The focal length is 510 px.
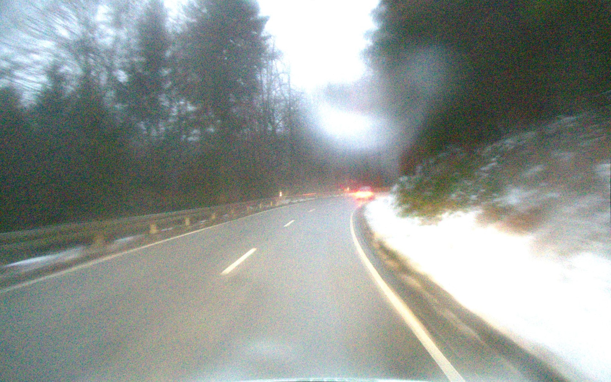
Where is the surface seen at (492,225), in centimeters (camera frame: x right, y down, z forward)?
(436, 85, 1233)

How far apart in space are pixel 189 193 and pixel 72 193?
11.5m

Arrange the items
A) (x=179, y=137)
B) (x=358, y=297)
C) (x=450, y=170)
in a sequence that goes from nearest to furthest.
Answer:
1. (x=358, y=297)
2. (x=450, y=170)
3. (x=179, y=137)

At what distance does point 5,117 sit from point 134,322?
39.3 ft

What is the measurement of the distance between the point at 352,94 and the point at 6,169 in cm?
2835

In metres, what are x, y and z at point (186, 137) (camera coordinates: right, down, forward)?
(-7.24, -2.83, 30.13)

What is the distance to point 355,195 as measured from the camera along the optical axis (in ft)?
195

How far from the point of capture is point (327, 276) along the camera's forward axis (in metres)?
9.54

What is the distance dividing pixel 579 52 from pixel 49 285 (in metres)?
13.4

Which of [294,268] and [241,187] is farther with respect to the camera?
[241,187]

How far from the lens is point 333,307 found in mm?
7129

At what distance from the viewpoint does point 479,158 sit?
62.4ft

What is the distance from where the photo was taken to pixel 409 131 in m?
39.6

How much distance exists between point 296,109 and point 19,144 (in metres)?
44.9

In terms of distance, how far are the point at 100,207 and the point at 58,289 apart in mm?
17451

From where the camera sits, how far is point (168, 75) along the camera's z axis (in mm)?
24922

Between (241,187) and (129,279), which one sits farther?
(241,187)

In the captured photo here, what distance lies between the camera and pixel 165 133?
97.0ft

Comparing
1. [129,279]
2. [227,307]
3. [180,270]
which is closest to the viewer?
[227,307]

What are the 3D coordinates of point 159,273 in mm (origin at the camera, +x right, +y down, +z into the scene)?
(-2890, 1564, 9854)

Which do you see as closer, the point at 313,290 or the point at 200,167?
the point at 313,290

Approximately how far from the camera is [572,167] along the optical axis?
10.9 meters

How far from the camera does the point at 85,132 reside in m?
24.6
